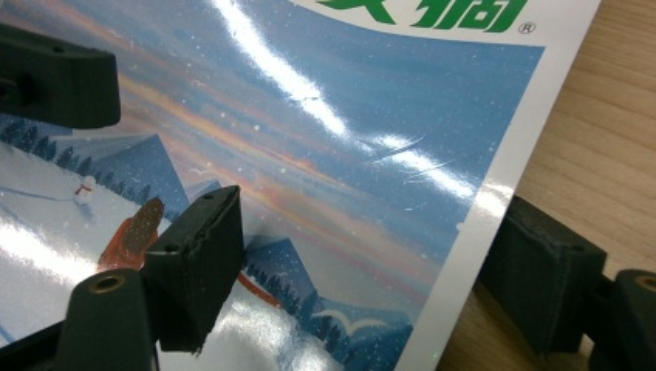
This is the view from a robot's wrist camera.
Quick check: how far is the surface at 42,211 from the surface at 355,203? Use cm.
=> I'd say 12.3 cm.
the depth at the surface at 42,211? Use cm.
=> It's about 12.9 cm away.
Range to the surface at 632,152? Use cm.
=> Roughly 10.1 cm from the viewpoint.
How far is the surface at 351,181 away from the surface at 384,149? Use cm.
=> Best guess: 1.3 cm.
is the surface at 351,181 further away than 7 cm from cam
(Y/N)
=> Y
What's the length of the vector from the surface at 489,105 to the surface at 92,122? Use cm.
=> Best guess: 12.1 cm.
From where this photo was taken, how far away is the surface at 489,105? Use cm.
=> Somewhere near 10.7 cm.
